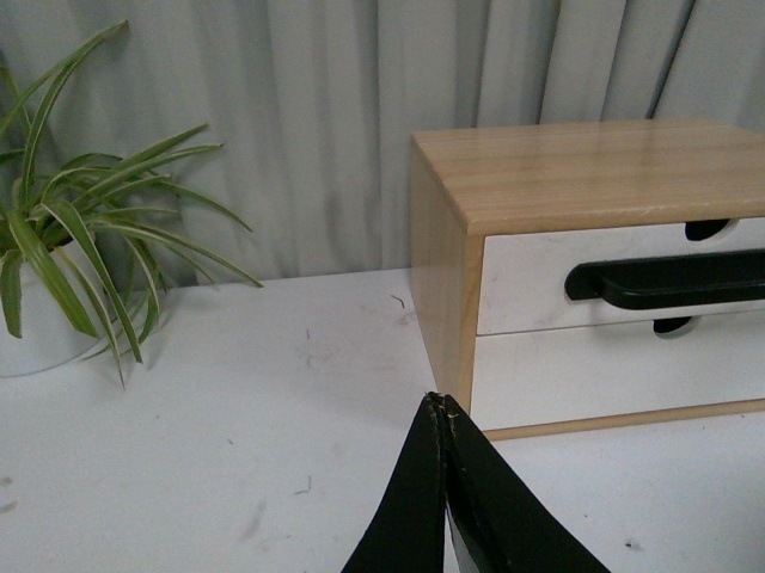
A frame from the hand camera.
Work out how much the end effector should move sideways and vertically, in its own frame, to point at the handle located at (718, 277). You'd move 21.4 centimeters right and 7.8 centimeters down.
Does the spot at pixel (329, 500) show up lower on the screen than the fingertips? Yes.
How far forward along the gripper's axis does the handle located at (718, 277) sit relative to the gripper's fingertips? Approximately 19.8 centimeters.
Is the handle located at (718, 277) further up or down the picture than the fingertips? In the picture, the handle located at (718, 277) appears further up.
